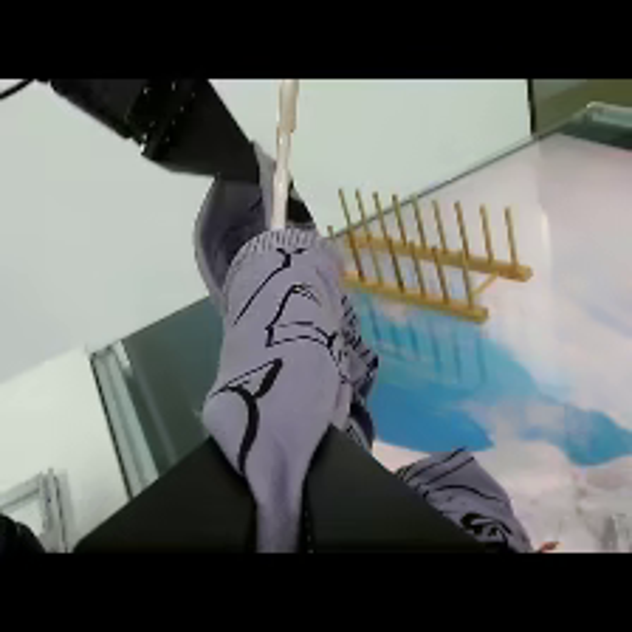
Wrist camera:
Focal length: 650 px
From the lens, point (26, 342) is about 1.11 meters away.
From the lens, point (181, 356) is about 1.03 meters away.
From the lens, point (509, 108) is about 1.26 meters away.
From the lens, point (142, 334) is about 1.14 meters away.
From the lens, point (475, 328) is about 0.86 meters away.
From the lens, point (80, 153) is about 1.00 meters away.
